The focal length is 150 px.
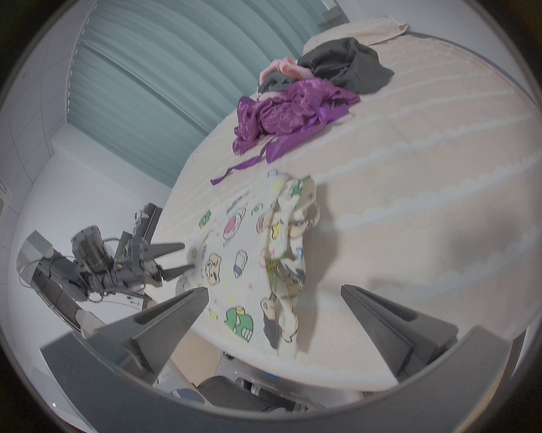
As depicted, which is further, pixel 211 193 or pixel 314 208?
pixel 211 193

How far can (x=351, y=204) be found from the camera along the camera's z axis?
0.506 feet

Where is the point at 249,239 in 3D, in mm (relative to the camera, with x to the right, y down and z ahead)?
(-25, 26, 172)

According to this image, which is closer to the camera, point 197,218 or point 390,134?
point 390,134

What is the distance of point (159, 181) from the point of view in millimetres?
2317

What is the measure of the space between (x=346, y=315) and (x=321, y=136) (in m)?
0.266

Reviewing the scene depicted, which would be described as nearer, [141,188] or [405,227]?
[405,227]

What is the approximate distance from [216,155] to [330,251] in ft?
2.225

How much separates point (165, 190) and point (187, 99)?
1.804m

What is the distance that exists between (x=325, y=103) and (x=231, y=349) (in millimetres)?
442

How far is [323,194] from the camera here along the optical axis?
0.603 ft

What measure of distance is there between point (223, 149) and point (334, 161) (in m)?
0.561

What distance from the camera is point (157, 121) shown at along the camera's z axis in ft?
4.412

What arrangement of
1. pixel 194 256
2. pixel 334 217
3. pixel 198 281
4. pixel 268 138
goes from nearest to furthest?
pixel 334 217 → pixel 198 281 → pixel 194 256 → pixel 268 138

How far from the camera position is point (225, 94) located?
1.190 m

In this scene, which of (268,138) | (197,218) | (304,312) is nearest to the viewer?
(304,312)

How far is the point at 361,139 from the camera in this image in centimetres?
17.7

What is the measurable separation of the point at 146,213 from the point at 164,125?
151.1 cm

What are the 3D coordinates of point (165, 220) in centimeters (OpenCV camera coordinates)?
(-69.7, 2.0, 84.4)

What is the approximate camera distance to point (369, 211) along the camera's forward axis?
0.138 meters

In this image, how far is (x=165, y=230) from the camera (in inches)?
28.59

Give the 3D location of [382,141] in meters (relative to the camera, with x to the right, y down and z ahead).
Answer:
(0.152, -0.103, 0.154)

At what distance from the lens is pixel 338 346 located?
0.100 metres
